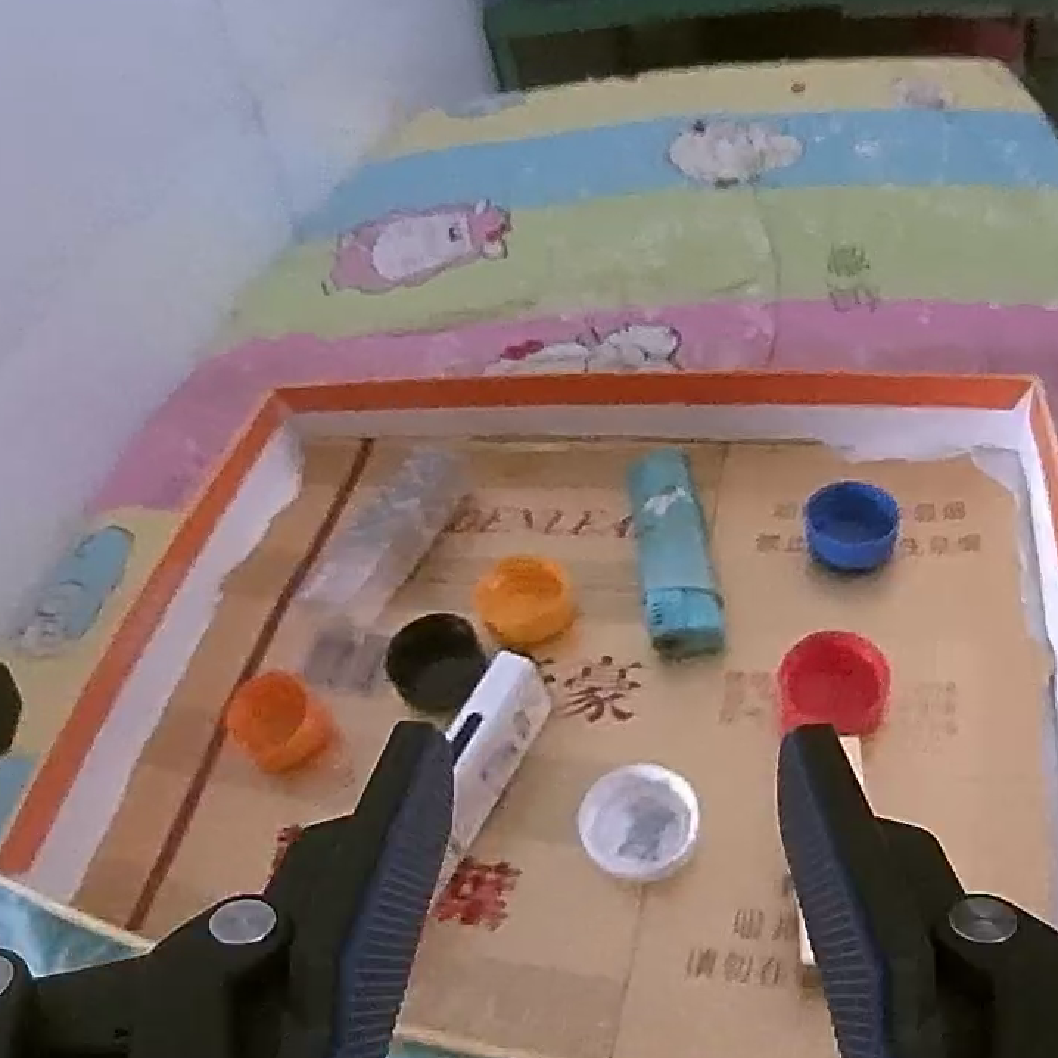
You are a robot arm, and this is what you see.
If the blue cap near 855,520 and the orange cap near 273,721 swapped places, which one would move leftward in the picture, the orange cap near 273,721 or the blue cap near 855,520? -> the blue cap
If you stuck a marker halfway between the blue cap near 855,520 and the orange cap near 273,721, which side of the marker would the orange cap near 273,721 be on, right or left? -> left
